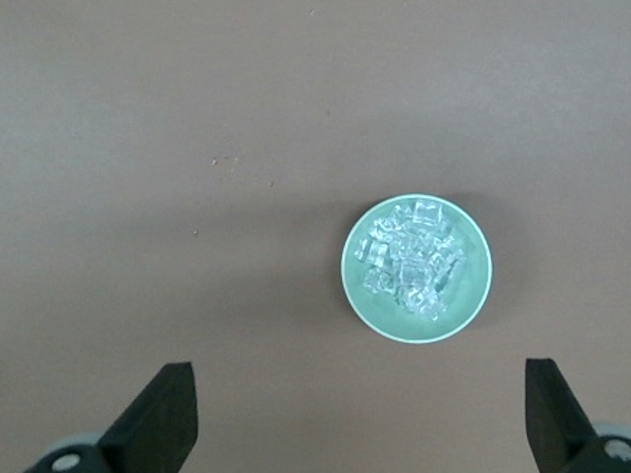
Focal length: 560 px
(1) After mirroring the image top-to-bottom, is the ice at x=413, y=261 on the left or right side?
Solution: Right.
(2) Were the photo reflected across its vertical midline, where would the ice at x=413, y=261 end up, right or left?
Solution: Left.
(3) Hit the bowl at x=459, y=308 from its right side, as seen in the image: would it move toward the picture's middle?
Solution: Yes.
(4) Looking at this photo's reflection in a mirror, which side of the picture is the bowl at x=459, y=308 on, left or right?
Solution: Left.
